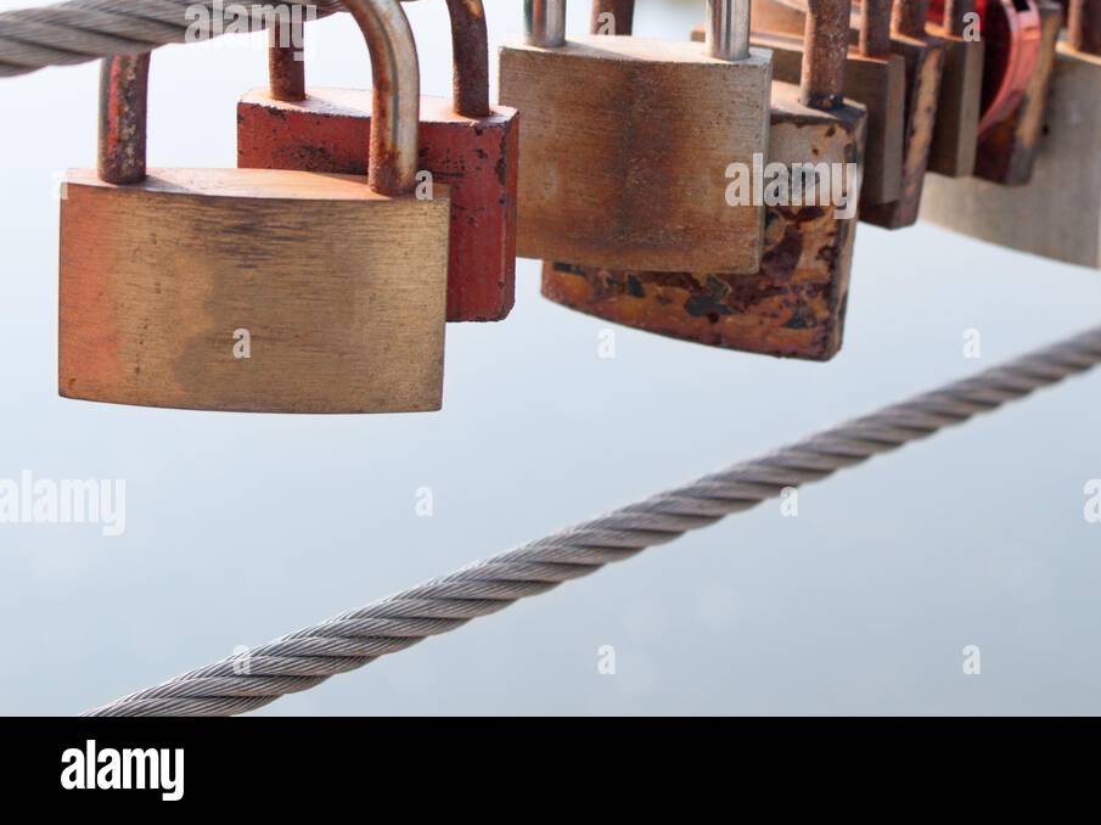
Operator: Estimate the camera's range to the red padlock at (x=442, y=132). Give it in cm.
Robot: 39.2
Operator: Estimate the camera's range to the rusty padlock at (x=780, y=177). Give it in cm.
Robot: 42.9
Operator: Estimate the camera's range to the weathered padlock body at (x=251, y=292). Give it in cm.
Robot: 38.4
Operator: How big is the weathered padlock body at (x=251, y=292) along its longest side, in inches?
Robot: 2.0
